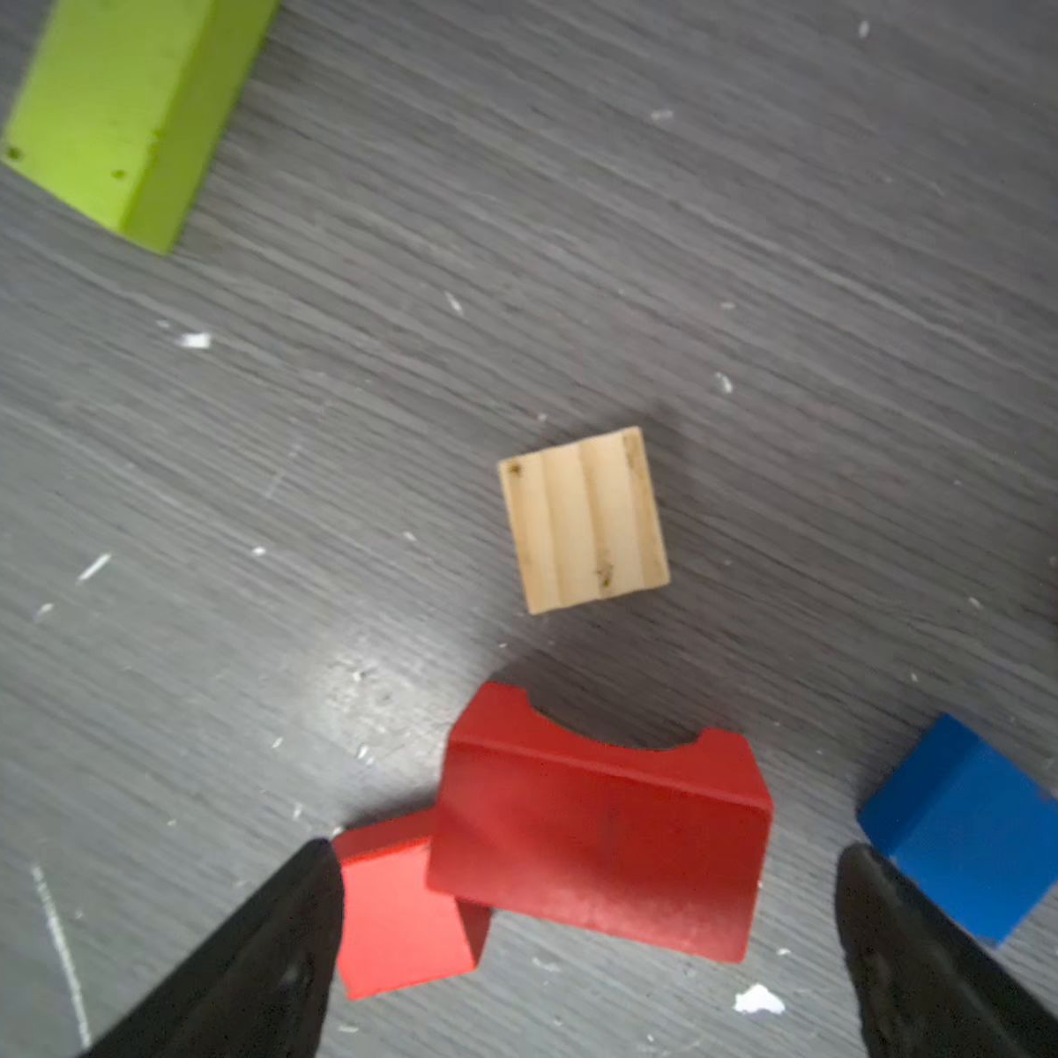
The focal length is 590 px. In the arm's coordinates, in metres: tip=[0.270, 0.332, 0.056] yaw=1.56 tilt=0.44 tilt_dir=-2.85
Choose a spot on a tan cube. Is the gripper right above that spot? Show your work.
Tan cube: pixel (581, 490)
Where the gripper would land: (601, 824)
Offset right in the image ≈ -0.006 m
Offset up in the image ≈ 0.056 m
Image right, in the arm's axes = (cos(yaw), sin(yaw)) = (cos(1.56), sin(1.56)) = (0.011, 1.000)
Image up, in the arm's axes = (-sin(yaw), cos(yaw)) = (-1.000, 0.011)
Move = offset right · image right + offset up · image up = -0.006 · (0.011, 1.000) + 0.056 · (-1.000, 0.011) = (-0.056, -0.005) m
Goal = tip + move = (0.270, 0.332) + (-0.056, -0.005) = (0.214, 0.327) m
Distance to move = √((-0.056)² + (-0.005)²) = 0.056 m
Lined up (within 0.02 m)? 0.056 ≥ 0.02, so no
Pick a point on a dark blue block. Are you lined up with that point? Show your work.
Dark blue block: pixel (974, 831)
Where the gripper would land: (601, 824)
Offset right in the image ≈ 0.070 m
Offset up in the image ≈ -0.005 m
Image right, in the arm's axes = (cos(yaw), sin(yaw)) = (cos(1.56), sin(1.56)) = (0.011, 1.000)
Image up, in the arm's axes = (-sin(yaw), cos(yaw)) = (-1.000, 0.011)
Move = offset right · image right + offset up · image up = 0.070 · (0.011, 1.000) + (-0.005) · (-1.000, 0.011) = (0.006, 0.070) m
Goal = tip + move = (0.270, 0.332) + (0.006, 0.070) = (0.276, 0.402) m
Distance to move = √(0.006² + 0.070²) = 0.070 m
Lined up (within 0.02 m)? 0.070 ≥ 0.02, so no
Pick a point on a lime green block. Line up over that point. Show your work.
Lime green block: pixel (140, 68)
Where the gripper would land: (601, 824)
Offset right in the image ≈ -0.093 m
Offset up in the image ≈ 0.135 m
Image right, in the arm's axes = (cos(yaw), sin(yaw)) = (cos(1.56), sin(1.56)) = (0.011, 1.000)
Image up, in the arm's axes = (-sin(yaw), cos(yaw)) = (-1.000, 0.011)
Move = offset right · image right + offset up · image up = -0.093 · (0.011, 1.000) + 0.135 · (-1.000, 0.011) = (-0.136, -0.092) m
Goal = tip + move = (0.270, 0.332) + (-0.136, -0.092) = (0.134, 0.240) m
Distance to move = √((-0.136)² + (-0.092)²) = 0.164 m
Lined up to begin with (within 0.02 m)? 0.164 ≥ 0.02, so no
